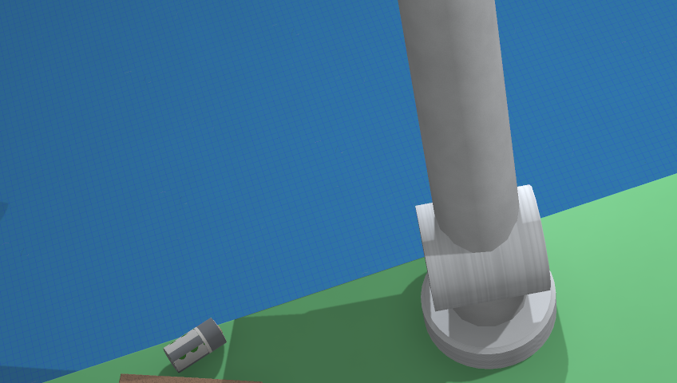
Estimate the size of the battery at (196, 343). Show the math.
True size ≈ 5.1 cm
Opposite edges: (170, 361), (219, 329)
Size in the image = √((219 − 170)² + (361 − 329)²) = 59 px
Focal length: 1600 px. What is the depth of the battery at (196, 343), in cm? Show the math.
Depth = focal length × true size / size in the image = 1600 × 5.1 / 59 = 138.3 cm
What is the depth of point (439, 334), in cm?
135.0
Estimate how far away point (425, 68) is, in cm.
114.2
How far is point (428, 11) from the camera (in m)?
1.102
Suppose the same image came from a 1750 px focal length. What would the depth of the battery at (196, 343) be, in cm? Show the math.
Depth = focal length × true size / size in the image = 1750 × 5.1 / 59 = 151.3 cm
